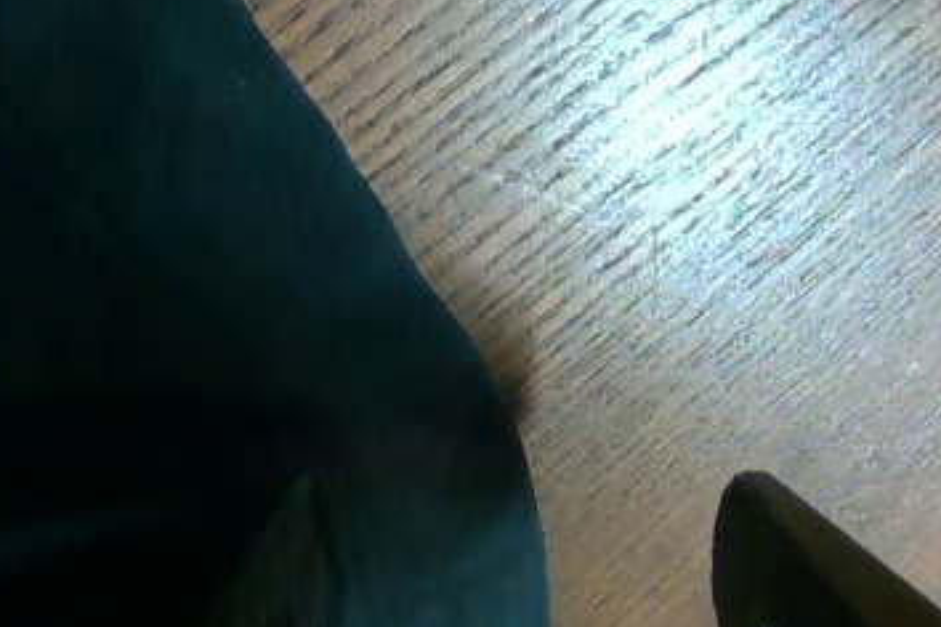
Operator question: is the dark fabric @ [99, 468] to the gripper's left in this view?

yep

